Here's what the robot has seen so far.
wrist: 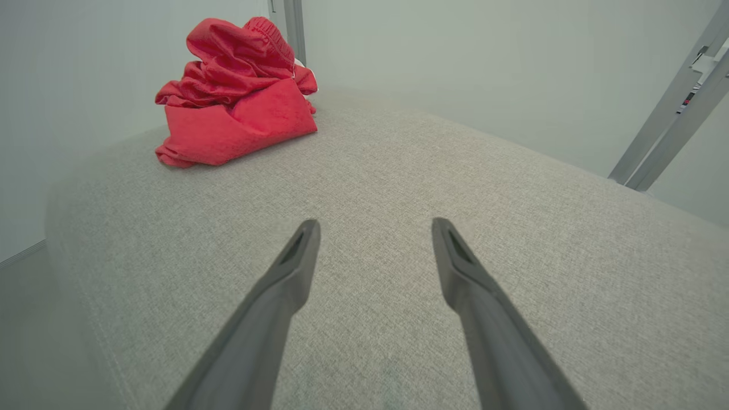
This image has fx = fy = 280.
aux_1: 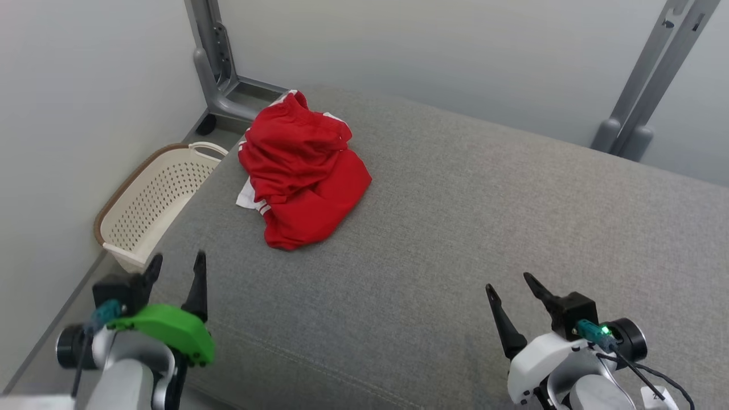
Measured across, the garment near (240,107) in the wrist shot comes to 195 millimetres.
